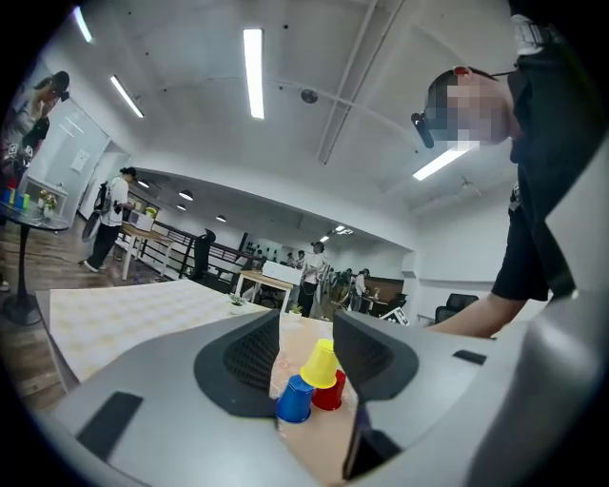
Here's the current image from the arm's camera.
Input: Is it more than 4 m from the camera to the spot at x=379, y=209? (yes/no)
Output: no
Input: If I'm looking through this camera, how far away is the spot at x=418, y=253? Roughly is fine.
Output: approximately 3.0 m
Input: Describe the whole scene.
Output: A gripper with two dark jaws is over a table, with a small stack of blue, red and yellow cups between the jaws. A person in dark clothing is close by on the right. Behind them is a large indoor room with white walls, bright ceiling lights, tables and several other people.
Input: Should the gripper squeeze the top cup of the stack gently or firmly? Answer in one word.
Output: Gently
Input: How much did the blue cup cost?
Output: I can't tell the blue cup's price from the photo.
